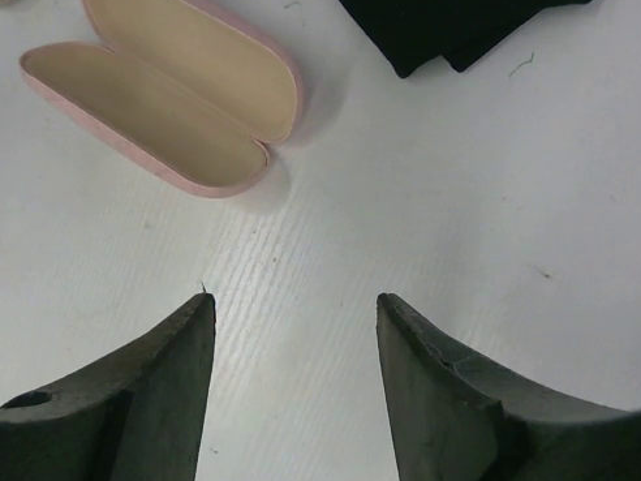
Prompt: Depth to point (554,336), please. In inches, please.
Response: Roughly 10.2 in

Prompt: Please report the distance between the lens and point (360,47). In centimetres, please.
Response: Roughly 29.0 cm

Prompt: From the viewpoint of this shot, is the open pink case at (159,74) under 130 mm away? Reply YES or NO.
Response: NO

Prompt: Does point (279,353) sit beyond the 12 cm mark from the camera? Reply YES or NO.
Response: YES

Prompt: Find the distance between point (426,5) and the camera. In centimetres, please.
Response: Roughly 26.6 cm

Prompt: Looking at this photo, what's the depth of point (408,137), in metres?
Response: Roughly 0.281 m

